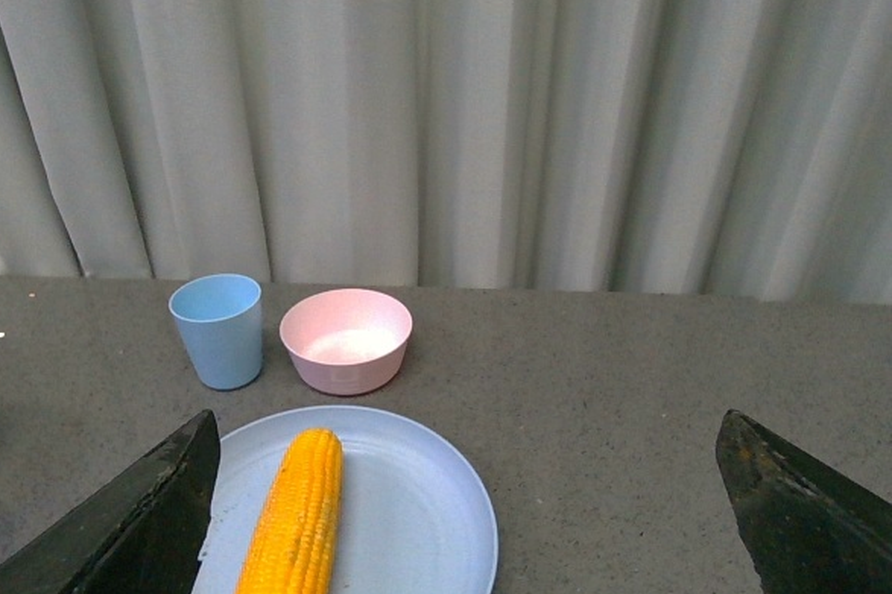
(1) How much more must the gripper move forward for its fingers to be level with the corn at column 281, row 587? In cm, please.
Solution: 12.3 cm
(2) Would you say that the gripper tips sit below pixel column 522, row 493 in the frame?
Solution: No
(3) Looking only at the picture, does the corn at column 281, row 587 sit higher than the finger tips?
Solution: No
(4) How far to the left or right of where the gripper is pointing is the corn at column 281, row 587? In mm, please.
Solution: Left by 75 mm
